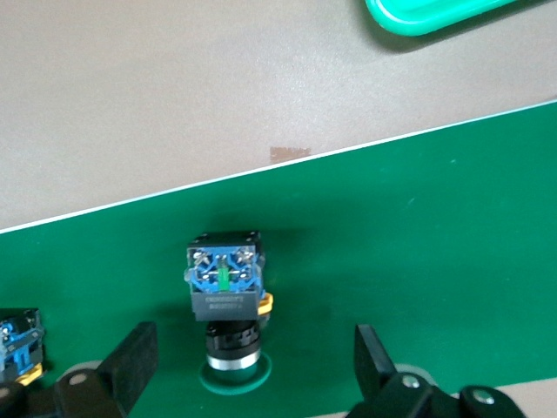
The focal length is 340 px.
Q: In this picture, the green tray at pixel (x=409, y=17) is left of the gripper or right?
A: right
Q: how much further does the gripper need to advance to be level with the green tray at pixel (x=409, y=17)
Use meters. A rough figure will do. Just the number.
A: 0.06
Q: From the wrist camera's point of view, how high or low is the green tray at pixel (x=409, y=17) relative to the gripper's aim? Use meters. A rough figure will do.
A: 0.17 up
